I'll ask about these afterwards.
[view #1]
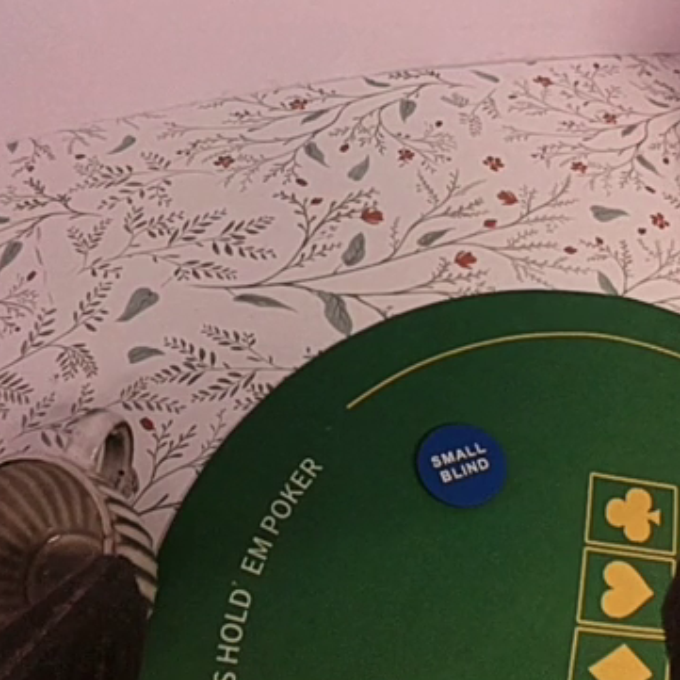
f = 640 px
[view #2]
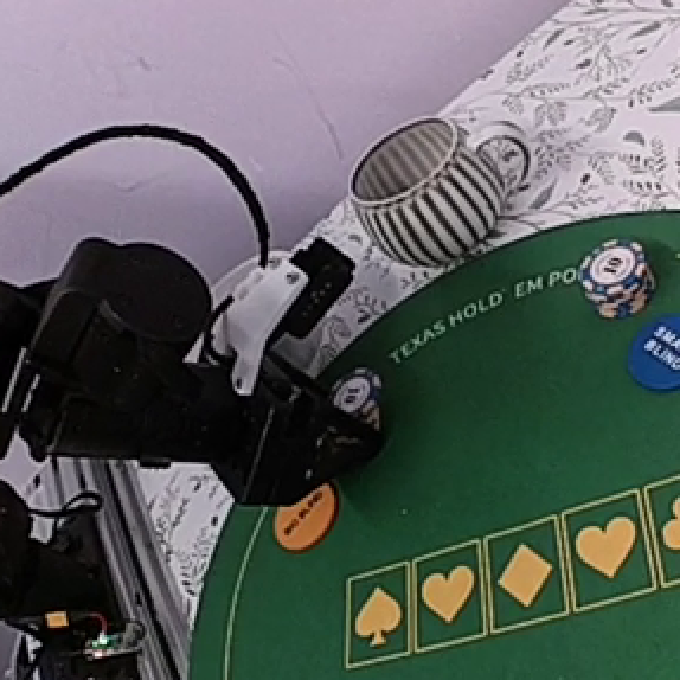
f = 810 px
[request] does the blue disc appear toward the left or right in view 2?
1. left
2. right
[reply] 2. right
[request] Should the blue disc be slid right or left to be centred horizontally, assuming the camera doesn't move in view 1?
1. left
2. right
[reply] 1. left
